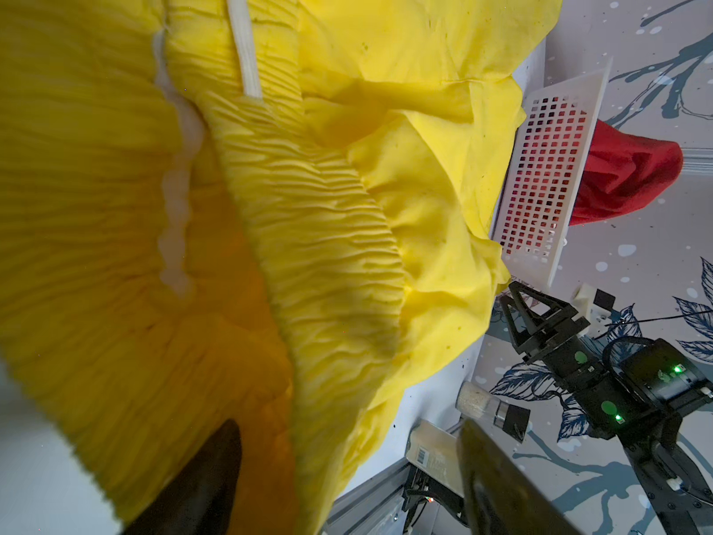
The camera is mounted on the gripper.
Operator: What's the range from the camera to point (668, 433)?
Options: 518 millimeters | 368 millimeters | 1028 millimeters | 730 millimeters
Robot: 368 millimeters
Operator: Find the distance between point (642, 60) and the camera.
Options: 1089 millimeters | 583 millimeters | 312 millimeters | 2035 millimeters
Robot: 583 millimeters
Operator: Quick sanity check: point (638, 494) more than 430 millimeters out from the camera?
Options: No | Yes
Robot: Yes
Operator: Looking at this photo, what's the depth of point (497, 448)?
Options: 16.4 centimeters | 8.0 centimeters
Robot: 8.0 centimeters
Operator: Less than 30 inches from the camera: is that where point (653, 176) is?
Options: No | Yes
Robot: Yes
